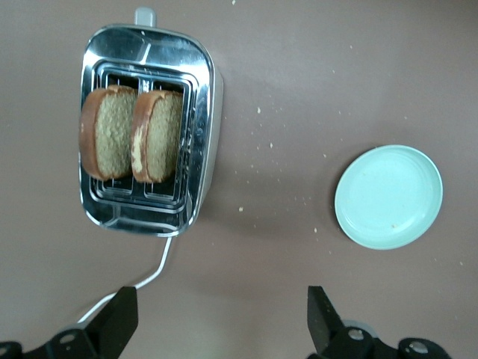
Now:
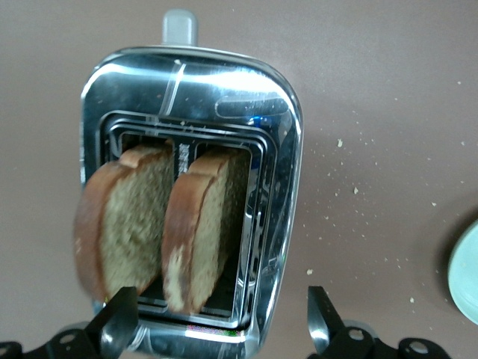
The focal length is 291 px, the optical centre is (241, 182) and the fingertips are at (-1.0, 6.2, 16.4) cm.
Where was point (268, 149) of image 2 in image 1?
[193, 85]
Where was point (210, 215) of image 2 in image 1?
[159, 119]
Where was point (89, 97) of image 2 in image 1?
[89, 51]
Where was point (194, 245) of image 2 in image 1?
[149, 128]
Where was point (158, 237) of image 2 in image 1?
[128, 146]
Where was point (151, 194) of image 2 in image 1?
[124, 114]
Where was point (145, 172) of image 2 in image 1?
[121, 97]
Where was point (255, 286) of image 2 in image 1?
[187, 174]
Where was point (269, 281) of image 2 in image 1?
[196, 170]
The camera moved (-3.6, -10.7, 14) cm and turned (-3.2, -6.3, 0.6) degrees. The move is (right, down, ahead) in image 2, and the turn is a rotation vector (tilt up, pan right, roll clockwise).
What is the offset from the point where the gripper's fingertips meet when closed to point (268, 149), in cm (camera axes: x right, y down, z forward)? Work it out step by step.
Same point in image 1: (193, 85)
Lens distortion: small
Without the rotation = (193, 85) rotated by (3.2, 6.3, -0.6) degrees = (224, 68)
Disparity in y = 68 - 149 = -81 px
Pixels from centre = 68 - 182 = -114 px
Depth = (focal length × move down - pixels from centre × move ahead) / disparity = (291 × (-10.7) - (-114) × 14) / (-81) = (-3113.7 - (-1596)) / (-81) = -1517.7 / (-81) = 18.7 cm
Right of the camera = (x - centre x) × depth / focal length = (268 - 241) × 18.7 / 291 = 1.7 cm
Down from the camera = (y - centre y) × depth / focal length = (149 - 182) × 18.7 / 291 = -2.1 cm
From the fingertips = (right, down, depth) - fingertips = (1.7, -2.1, 18.7) - (-1.0, 6.2, 16.4) = (2.7, -8.3, 2.3) cm
Would closing now pinch that exact spot? no
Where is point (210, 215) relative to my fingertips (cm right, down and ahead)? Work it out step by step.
Same point in image 1: (159, 119)
Lens distortion: small
Without the rotation = (159, 119) rotated by (3.2, 6.3, -0.6) degrees = (191, 104)
Disparity in y = 104 - 215 = -111 px
Pixels from centre = 104 - 182 = -78 px
Depth = (focal length × move down - pixels from centre × move ahead) / disparity = (291 × (-10.7) - (-78) × 14) / (-111) = (-3113.7 - (-1092)) / (-111) = -2021.7 / (-111) = 18.2 cm
Right of the camera = (x - centre x) × depth / focal length = (210 - 241) × 18.2 / 291 = -1.9 cm
Down from the camera = (y - centre y) × depth / focal length = (215 - 182) × 18.2 / 291 = 2.1 cm
From the fingertips = (right, down, depth) - fingertips = (-1.9, 2.1, 18.2) - (-1.0, 6.2, 16.4) = (-0.9, -4.1, 1.8) cm
Would closing now pinch that exact spot? no
